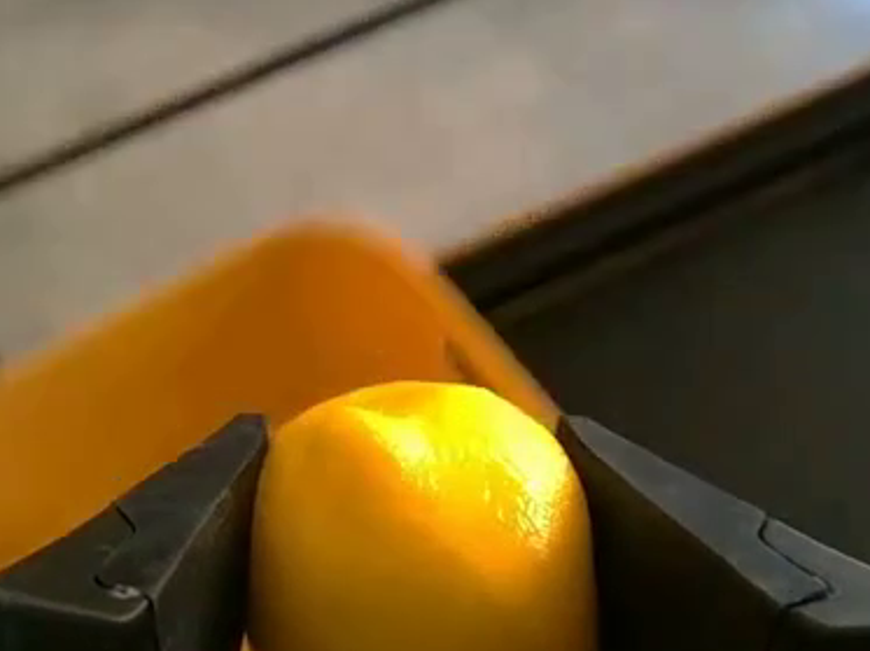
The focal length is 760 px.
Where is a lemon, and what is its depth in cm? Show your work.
Location: (421, 544)
Edges: (253, 561), (591, 561)
Apparent span = 591 - 253 = 338 px
True span: about 4.0 cm
Distance = focal length * true span / apparent span = 760 * 4.0 / 338 = 9.0 cm
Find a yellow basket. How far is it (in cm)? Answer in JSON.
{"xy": [50, 416], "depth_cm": 20.8}
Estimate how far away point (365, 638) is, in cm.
8.0
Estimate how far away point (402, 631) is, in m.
0.079
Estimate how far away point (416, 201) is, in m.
1.356
